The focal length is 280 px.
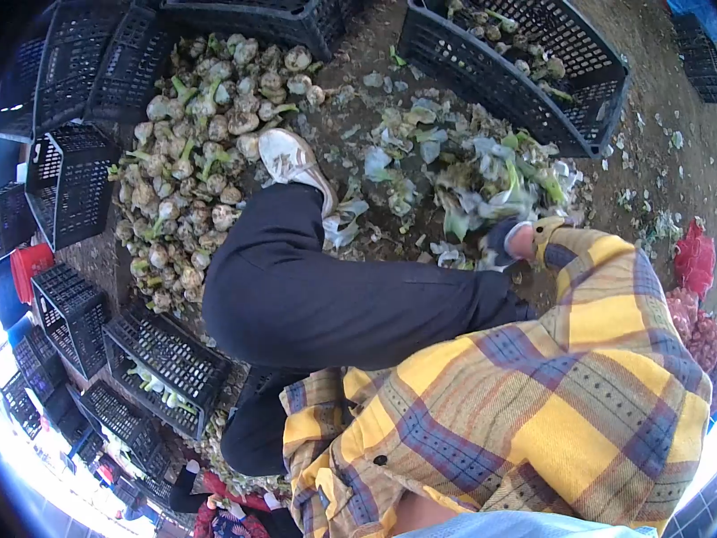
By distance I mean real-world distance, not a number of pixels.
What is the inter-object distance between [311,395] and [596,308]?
386 mm

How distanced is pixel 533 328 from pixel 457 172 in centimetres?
43.8

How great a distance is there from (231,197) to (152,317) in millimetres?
541

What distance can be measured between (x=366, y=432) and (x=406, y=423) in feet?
0.20

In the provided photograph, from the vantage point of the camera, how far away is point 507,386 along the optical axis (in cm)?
14.9

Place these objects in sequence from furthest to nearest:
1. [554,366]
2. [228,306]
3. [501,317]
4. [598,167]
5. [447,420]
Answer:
1. [598,167]
2. [501,317]
3. [228,306]
4. [447,420]
5. [554,366]

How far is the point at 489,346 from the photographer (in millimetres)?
204

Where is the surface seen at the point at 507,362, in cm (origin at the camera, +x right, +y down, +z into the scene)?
(11.4, 7.4, 18.2)

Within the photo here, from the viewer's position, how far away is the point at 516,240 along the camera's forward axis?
1.302 feet

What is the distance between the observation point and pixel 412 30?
348 mm

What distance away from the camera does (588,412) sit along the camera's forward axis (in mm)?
97

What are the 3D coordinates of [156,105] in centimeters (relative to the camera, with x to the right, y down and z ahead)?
(-52.8, -40.9, 46.3)

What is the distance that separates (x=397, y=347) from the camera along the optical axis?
0.871 feet

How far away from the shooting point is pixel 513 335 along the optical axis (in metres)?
0.20

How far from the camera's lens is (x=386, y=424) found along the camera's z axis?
23.6 centimetres

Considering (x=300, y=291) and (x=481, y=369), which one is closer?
(x=481, y=369)

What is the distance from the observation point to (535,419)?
0.391 feet

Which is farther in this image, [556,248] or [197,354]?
[197,354]

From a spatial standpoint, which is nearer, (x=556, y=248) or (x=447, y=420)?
(x=447, y=420)

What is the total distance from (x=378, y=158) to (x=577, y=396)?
0.53 m

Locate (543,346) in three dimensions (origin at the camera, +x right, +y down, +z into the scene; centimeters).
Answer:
(14.4, 6.2, 17.4)

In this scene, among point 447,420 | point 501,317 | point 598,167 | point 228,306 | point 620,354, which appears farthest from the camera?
point 598,167

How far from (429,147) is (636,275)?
48.7 cm
